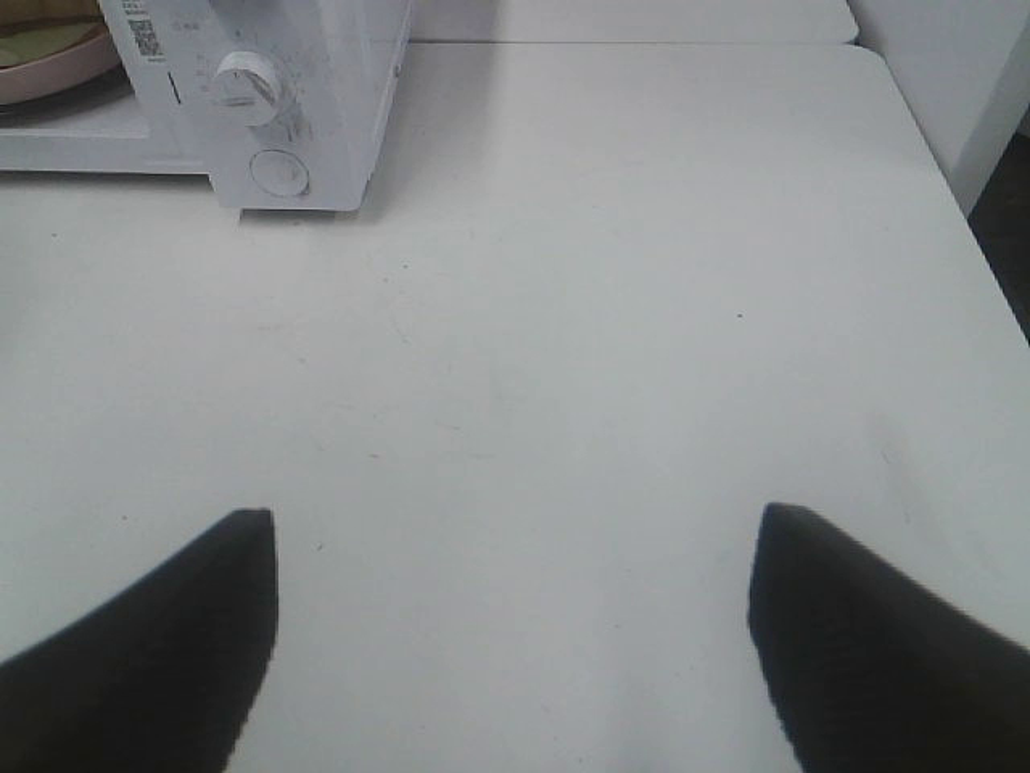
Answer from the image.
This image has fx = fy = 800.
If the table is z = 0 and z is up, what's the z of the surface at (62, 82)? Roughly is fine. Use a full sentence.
The surface at (62, 82) is 7 centimetres above the table.
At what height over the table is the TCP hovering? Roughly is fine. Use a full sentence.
To bring its tips level with the table, the hand must descend 24 centimetres.
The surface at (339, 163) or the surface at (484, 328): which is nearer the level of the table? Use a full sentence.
The one that's lower is the surface at (484, 328).
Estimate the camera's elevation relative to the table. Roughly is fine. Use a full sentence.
The lens's height over the table is 35 centimetres.
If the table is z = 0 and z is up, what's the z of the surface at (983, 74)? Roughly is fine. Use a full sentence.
Relative to the table, the height of the surface at (983, 74) is 6 centimetres.
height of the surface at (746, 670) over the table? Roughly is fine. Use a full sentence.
Relative to the table, the height of the surface at (746, 670) is 0 centimetres.
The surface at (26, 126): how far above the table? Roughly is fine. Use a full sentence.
Measured up from the table, the surface at (26, 126) is at 5 centimetres.
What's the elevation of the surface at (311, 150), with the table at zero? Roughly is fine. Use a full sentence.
Relative to the table, the height of the surface at (311, 150) is 6 centimetres.
